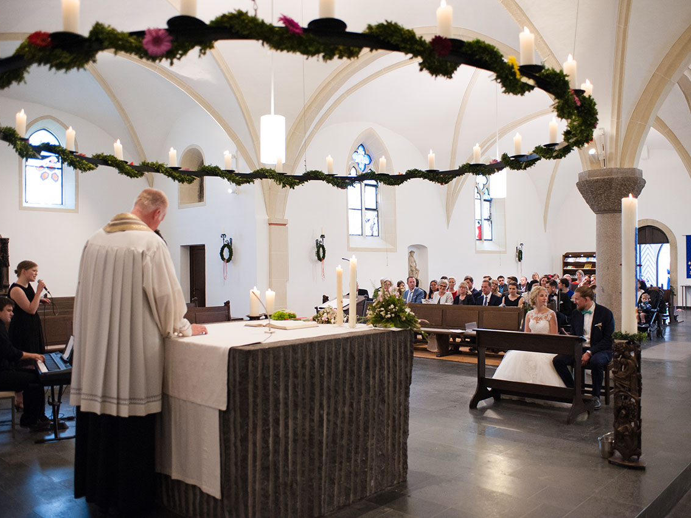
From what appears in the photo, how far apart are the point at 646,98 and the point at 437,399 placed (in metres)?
5.44

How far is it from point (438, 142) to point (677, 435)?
1300 cm

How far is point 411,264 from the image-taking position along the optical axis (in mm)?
17562

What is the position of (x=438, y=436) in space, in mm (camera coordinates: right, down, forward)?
(827, 1569, 5113)

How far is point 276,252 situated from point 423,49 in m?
10.9

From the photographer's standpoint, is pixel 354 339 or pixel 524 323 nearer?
pixel 354 339

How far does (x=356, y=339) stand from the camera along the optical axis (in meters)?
3.66

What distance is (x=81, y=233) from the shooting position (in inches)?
569

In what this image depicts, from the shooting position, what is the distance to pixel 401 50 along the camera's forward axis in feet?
9.84

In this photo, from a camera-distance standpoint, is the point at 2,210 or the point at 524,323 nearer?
the point at 524,323

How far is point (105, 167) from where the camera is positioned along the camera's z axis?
14798 mm

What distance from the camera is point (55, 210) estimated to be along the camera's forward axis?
14055 millimetres

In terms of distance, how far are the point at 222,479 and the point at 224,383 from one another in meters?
0.51

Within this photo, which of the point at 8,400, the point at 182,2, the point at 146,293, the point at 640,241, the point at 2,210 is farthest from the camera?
the point at 640,241

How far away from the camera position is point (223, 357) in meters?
3.11

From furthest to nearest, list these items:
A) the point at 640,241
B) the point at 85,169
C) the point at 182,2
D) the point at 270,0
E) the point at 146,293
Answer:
the point at 640,241 > the point at 270,0 > the point at 85,169 > the point at 146,293 > the point at 182,2

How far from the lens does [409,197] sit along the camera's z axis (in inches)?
681

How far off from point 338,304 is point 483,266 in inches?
646

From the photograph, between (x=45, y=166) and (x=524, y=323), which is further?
(x=45, y=166)

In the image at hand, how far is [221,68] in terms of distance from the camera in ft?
36.1

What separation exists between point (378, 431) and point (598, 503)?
4.66 feet

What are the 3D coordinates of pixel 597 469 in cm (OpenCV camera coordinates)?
(184, 154, 419)

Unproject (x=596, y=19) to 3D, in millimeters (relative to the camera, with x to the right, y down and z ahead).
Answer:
(3414, -3264, 7803)
